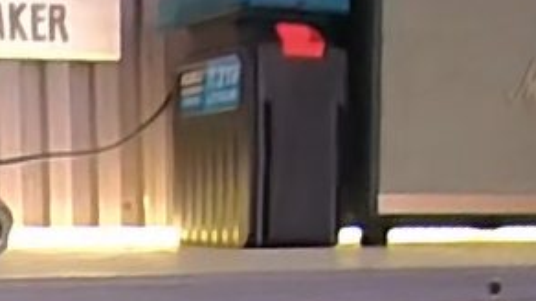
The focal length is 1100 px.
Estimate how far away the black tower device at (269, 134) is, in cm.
70.8
